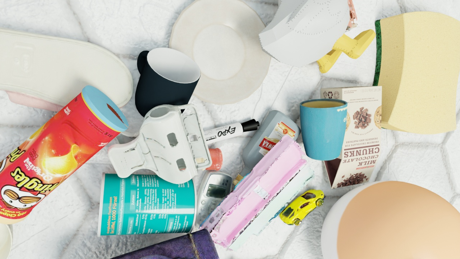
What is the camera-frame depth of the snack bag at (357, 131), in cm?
68.3
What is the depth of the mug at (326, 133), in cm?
63.5
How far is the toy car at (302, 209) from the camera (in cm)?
67.7
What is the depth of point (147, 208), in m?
0.49
